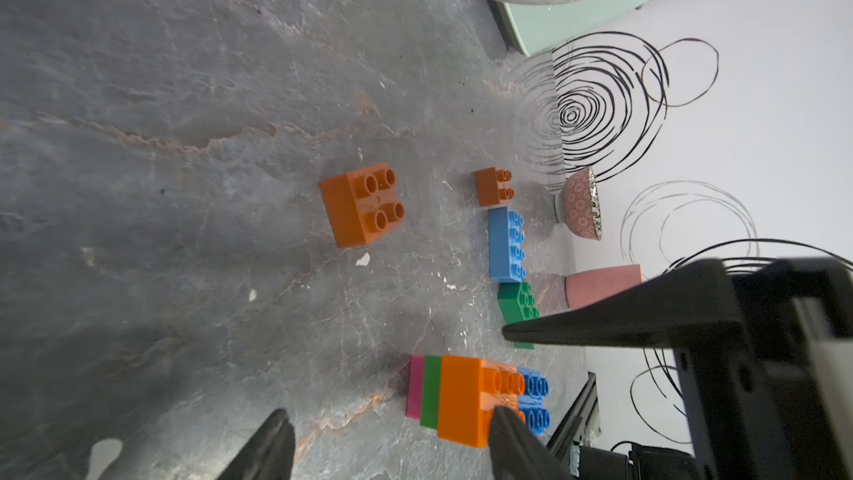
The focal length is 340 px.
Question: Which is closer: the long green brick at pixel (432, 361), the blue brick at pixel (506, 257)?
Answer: the long green brick

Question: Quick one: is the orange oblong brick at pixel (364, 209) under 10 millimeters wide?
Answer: no

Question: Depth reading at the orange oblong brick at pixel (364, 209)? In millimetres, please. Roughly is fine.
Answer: 155 millimeters

